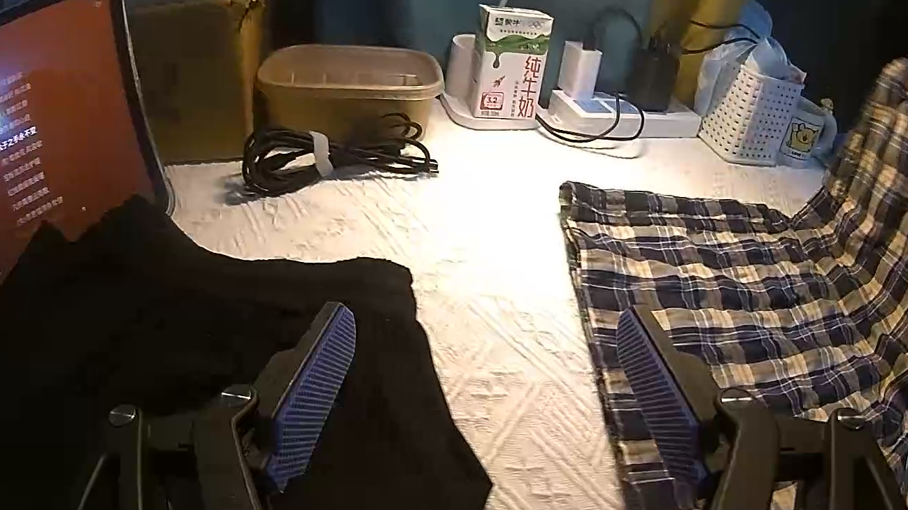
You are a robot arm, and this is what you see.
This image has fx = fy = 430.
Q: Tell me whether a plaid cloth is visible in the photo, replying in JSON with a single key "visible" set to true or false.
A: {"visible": true}
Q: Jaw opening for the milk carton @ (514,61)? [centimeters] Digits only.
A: 6.8
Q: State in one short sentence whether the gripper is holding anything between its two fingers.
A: The gripper is open and holds nothing between its fingers.
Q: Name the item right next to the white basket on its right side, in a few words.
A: A mug with a cartoon bear
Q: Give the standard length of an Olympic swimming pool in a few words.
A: 50 metres
